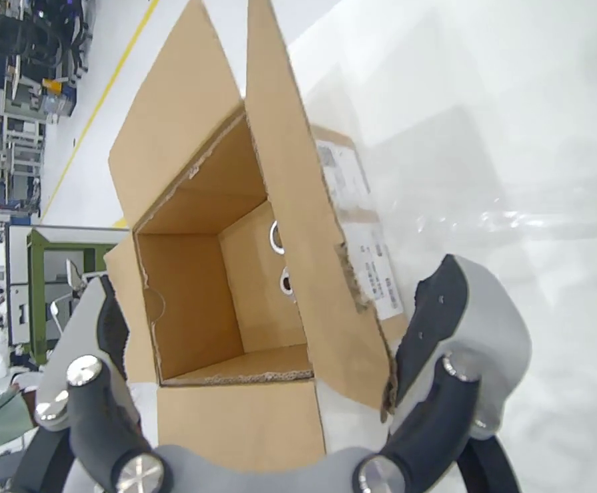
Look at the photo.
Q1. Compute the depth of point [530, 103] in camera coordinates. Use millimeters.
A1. The depth is 271 millimeters.

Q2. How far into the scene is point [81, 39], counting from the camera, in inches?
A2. It's about 145 inches away.

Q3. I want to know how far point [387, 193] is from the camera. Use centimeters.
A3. About 36 centimeters.

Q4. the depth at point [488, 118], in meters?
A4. Maybe 0.29 meters.

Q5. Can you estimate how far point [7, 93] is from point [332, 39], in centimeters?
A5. About 554 centimeters, straight-line.

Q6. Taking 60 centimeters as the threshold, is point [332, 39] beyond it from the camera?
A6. No.

